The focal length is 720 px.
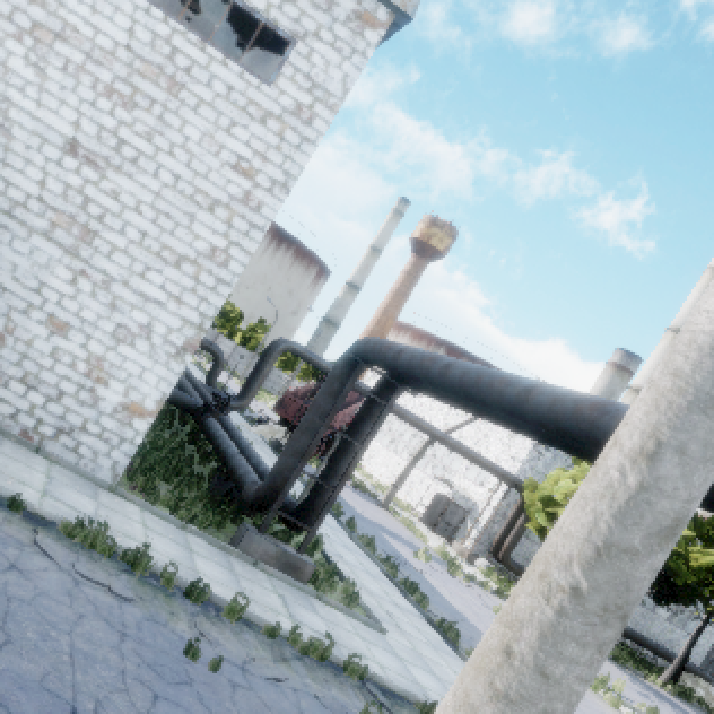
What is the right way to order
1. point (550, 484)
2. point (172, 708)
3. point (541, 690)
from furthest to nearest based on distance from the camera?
point (550, 484) > point (172, 708) > point (541, 690)

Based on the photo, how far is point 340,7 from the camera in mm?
14427

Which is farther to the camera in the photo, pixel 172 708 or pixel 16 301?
pixel 16 301

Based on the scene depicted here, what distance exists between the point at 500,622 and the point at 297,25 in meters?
13.5

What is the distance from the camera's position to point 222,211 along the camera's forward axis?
1411 cm

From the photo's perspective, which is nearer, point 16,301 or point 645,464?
point 645,464

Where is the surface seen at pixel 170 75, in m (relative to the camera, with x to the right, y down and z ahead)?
(-3.62, -5.37, 13.45)

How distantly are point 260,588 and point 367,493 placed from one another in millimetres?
31529

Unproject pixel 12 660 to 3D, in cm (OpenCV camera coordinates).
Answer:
(-337, 297, 653)

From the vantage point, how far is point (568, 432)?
884 centimetres

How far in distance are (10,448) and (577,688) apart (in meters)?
11.8

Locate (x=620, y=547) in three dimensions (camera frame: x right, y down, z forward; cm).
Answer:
(99, 75, 303)

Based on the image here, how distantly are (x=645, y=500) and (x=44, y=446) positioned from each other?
1277 centimetres

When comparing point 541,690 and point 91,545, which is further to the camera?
point 91,545

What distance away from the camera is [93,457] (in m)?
13.8

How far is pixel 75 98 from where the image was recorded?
1289 cm

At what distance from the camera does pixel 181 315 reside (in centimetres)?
1408

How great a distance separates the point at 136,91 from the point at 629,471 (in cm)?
1270

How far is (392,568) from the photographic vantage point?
23099 millimetres

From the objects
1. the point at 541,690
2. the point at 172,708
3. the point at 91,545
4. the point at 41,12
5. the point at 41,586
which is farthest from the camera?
the point at 41,12

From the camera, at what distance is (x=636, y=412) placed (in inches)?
127

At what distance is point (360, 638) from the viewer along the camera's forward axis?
1459 cm

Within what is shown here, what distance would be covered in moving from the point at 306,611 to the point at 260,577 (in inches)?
44.6
